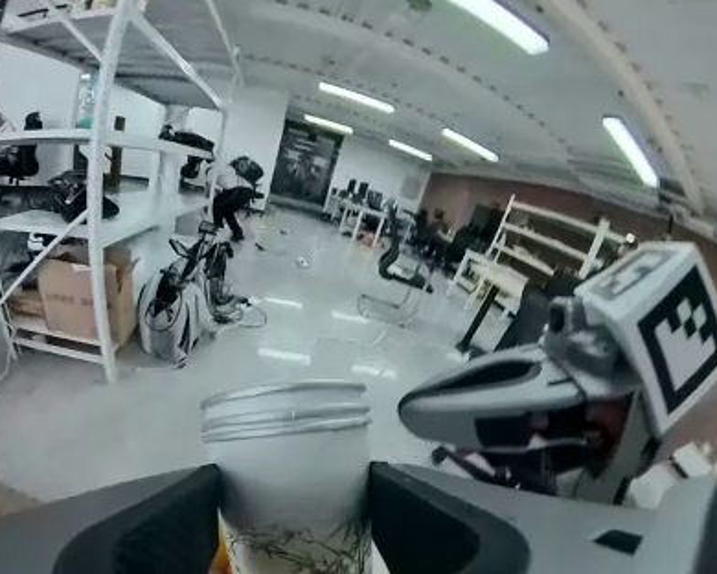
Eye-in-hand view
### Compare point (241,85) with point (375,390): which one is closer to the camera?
Point (375,390)

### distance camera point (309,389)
0.3 feet

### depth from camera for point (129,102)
11.9 feet

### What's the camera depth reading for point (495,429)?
0.4 feet

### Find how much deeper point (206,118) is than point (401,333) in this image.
7.7 feet

